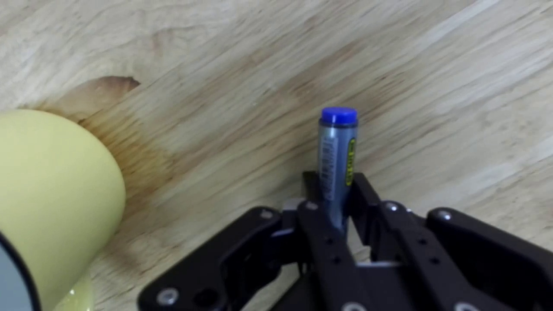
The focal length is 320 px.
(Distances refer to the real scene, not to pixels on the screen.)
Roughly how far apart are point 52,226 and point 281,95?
0.113m

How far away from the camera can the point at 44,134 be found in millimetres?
138

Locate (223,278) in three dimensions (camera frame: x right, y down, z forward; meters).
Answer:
(-0.016, 0.035, 0.091)

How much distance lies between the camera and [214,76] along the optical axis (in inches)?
6.37

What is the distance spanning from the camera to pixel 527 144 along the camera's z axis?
185mm

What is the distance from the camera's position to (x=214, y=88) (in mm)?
164

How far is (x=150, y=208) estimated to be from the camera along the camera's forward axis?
0.185 m

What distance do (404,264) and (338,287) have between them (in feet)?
0.096

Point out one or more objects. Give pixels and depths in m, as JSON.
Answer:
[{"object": "pen", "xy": [335, 151], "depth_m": 0.149}]

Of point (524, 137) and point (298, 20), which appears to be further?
point (524, 137)

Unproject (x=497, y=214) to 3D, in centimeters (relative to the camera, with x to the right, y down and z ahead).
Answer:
(13.8, 3.6, 20.0)

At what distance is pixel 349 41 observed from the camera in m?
0.159

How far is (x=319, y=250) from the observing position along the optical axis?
0.093m

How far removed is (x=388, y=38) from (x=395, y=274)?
11.8 centimetres

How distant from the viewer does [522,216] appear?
0.202 metres

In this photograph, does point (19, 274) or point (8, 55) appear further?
point (8, 55)

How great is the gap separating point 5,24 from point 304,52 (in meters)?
0.142

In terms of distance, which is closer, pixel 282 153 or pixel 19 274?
pixel 19 274
